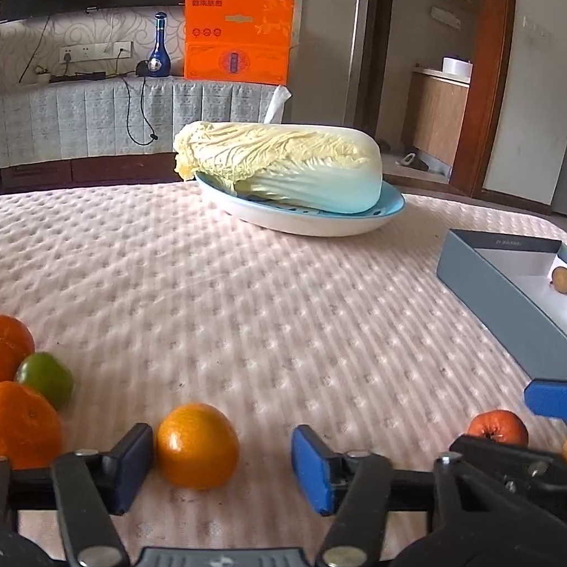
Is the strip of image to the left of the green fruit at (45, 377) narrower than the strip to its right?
Yes
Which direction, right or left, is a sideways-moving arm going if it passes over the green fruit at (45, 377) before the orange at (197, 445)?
Right
